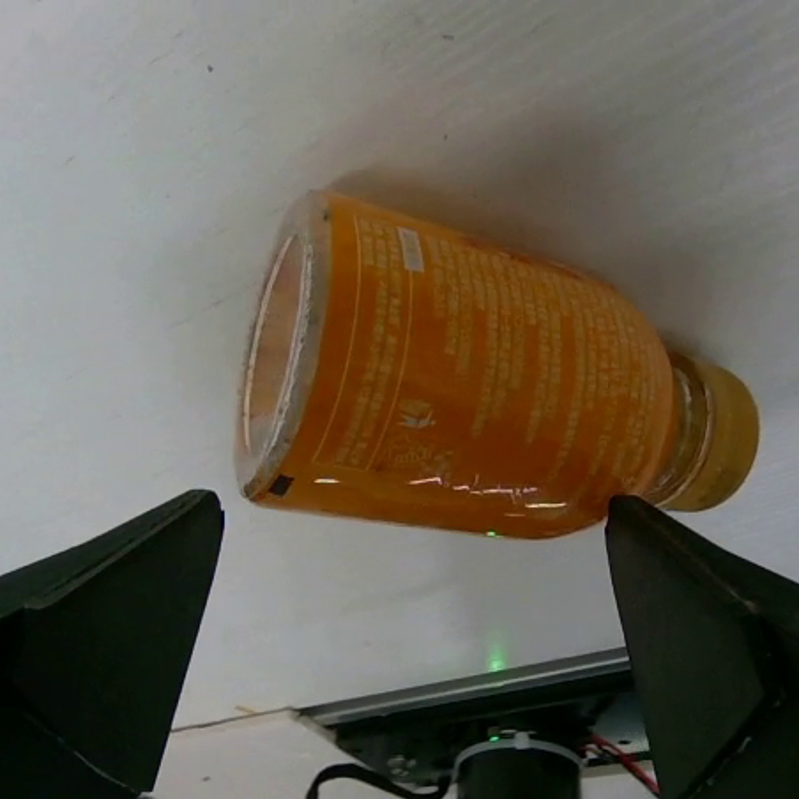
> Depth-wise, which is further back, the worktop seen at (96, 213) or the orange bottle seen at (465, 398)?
worktop
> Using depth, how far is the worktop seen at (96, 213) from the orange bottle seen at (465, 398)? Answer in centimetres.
10.7
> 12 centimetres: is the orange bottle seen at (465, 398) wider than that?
no
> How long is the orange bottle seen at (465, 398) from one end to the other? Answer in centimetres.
12.6
